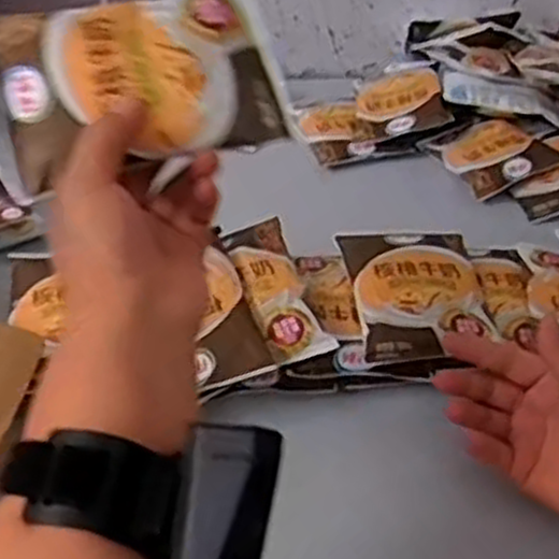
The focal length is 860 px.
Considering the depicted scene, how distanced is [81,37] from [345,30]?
2.121 feet

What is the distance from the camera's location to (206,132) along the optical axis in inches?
16.41

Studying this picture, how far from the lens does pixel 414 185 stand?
33.19 inches

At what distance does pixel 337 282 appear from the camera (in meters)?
0.626

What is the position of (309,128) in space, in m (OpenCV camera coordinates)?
(0.031, -0.154, 0.889)

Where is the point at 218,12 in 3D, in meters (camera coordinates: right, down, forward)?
(-0.029, -0.132, 0.440)

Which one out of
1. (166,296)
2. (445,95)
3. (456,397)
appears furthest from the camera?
(445,95)

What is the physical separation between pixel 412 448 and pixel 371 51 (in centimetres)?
63.8

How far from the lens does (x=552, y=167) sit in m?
0.811

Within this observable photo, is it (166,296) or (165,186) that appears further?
(165,186)

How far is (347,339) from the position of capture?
58.3 cm

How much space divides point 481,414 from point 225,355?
0.165 meters

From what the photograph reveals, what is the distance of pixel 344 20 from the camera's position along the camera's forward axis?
3.345ft

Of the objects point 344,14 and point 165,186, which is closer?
point 165,186

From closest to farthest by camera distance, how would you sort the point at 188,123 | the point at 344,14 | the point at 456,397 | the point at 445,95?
1. the point at 188,123
2. the point at 456,397
3. the point at 445,95
4. the point at 344,14

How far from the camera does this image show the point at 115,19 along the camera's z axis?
17.34 inches

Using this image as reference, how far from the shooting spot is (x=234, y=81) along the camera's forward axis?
1.394 feet

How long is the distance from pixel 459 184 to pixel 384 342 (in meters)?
0.303

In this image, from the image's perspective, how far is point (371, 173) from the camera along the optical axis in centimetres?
85.0

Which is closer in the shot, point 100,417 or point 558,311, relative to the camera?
point 100,417

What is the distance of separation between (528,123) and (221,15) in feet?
1.672

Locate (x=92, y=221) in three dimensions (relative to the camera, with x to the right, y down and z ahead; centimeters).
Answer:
(-7.6, -2.3, 36.5)

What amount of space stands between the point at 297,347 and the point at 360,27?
1.923 feet
